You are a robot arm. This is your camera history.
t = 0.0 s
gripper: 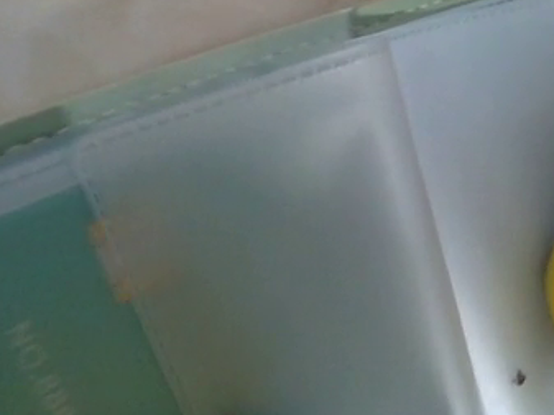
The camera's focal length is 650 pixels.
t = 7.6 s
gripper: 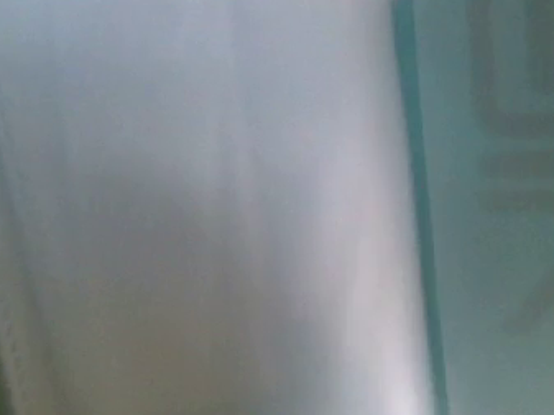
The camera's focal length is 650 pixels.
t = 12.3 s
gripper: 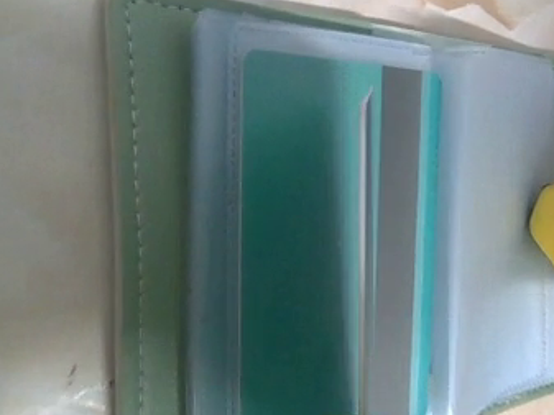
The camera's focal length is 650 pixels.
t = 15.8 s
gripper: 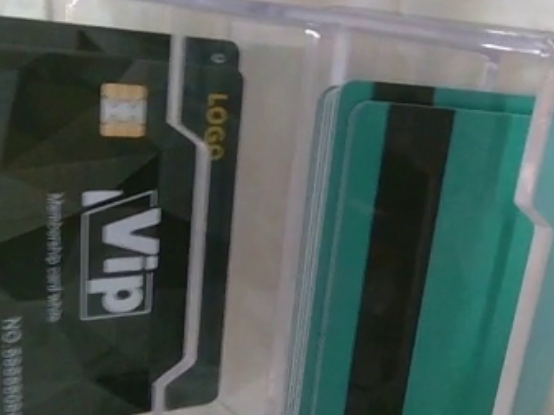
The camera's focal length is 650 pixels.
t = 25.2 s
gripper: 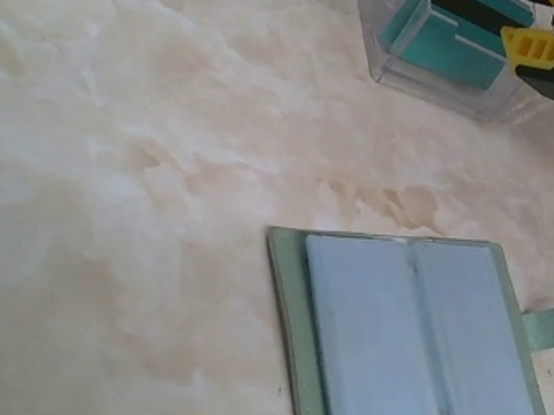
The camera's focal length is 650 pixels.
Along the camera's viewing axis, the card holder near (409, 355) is 28 cm out.
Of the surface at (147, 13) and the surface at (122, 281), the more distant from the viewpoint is the surface at (147, 13).
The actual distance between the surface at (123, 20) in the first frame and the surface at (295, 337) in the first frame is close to 5 cm.
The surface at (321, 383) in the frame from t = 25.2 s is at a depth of 25 cm.
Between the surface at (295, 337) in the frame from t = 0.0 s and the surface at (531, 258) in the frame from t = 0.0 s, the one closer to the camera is the surface at (295, 337) in the frame from t = 0.0 s.
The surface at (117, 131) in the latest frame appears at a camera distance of 25 cm.
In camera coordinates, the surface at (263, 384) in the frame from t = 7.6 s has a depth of 10 cm.
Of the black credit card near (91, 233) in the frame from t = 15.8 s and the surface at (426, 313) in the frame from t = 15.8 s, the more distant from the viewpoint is the black credit card near (91, 233) in the frame from t = 15.8 s.
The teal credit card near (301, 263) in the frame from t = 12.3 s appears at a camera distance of 13 cm.
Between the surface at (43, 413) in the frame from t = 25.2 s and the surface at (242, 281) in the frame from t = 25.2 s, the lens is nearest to the surface at (43, 413) in the frame from t = 25.2 s.
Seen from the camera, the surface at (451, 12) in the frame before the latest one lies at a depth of 14 cm.
